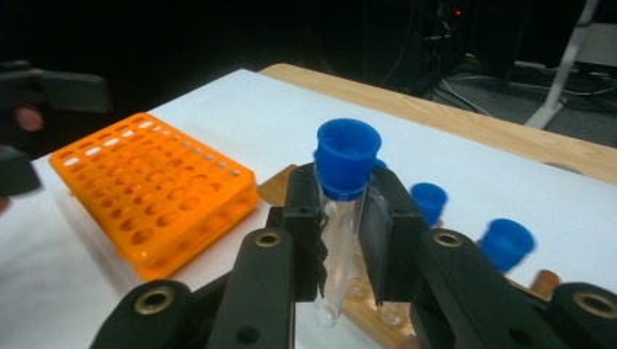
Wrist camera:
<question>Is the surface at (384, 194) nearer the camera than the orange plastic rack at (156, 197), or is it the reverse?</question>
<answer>surface at (384, 194)</answer>
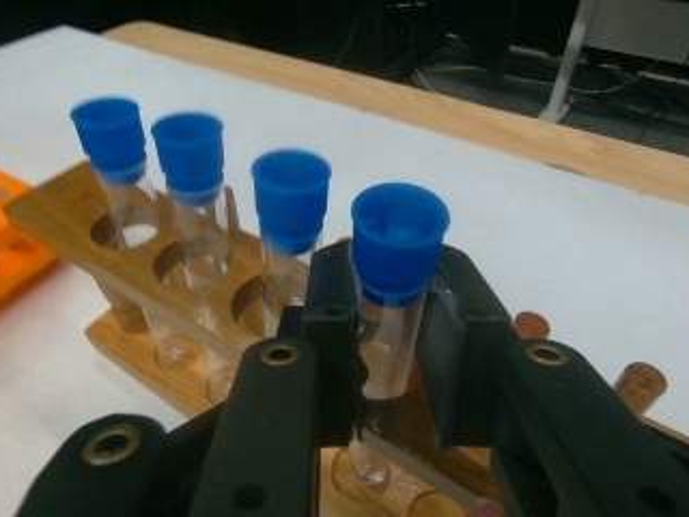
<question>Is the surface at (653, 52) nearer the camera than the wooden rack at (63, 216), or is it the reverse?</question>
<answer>wooden rack at (63, 216)</answer>
